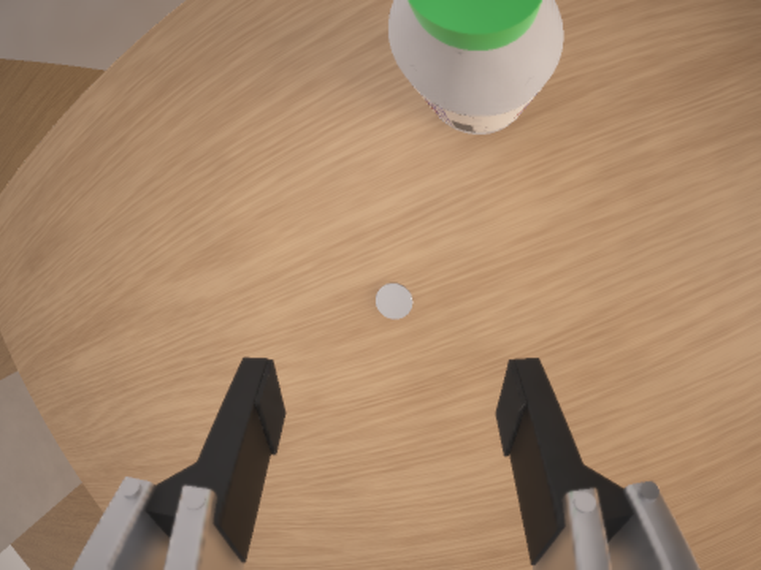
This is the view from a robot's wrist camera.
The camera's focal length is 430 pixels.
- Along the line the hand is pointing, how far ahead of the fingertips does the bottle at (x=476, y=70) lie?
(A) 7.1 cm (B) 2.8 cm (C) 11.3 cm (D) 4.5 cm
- (B)
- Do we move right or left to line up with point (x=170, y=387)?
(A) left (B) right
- (A)
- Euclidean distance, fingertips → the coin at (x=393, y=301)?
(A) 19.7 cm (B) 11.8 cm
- (B)
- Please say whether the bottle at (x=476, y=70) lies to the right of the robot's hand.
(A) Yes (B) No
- (A)
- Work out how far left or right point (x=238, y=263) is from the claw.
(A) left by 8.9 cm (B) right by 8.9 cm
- (A)
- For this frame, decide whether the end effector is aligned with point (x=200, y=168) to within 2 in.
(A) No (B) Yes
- (A)
